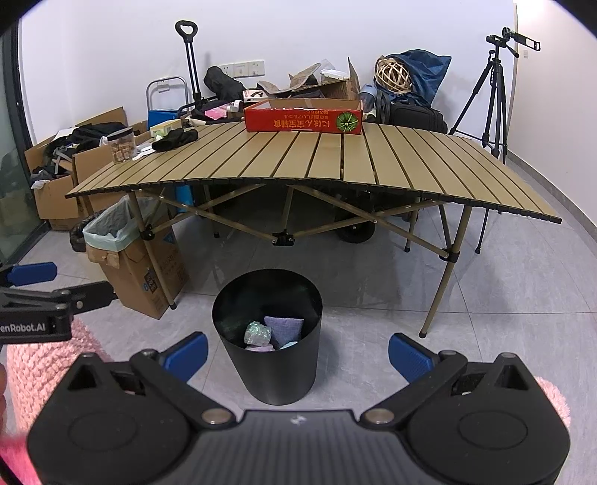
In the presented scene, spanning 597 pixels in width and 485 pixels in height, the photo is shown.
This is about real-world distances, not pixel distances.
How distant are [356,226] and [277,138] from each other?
0.515 meters

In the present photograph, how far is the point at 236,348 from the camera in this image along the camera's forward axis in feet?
1.568

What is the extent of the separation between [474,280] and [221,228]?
1.120 meters

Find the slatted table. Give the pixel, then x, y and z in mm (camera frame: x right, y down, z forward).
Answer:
[336,160], at (71, -212, 512)

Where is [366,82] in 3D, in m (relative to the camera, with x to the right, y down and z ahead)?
(0.345, -0.972, 1.179)

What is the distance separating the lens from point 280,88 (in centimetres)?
126.1

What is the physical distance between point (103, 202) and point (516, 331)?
187.5 centimetres

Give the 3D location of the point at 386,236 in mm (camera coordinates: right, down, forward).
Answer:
(376, -142, 1161)

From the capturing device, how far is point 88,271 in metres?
1.035

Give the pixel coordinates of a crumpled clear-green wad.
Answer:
(258, 333)

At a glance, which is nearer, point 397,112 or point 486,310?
point 486,310

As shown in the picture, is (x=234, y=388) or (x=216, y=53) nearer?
(x=234, y=388)

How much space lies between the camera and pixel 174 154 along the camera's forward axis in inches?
24.82

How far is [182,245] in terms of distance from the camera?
116.6 cm

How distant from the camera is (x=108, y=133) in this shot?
1117mm

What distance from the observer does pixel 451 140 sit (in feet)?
2.348

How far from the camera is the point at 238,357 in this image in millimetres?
503

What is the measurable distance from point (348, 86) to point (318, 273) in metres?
0.750
